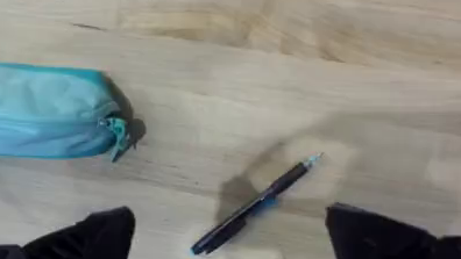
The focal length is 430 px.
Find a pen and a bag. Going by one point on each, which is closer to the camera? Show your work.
Pen: at (228, 228), depth ≈ 38.4 cm
Bag: at (1, 109), depth ≈ 32.3 cm
Compare the depths: 32.3 < 38.4
Closer to the camera: bag
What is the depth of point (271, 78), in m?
0.38
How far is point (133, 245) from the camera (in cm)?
40.7
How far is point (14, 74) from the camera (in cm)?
36.5
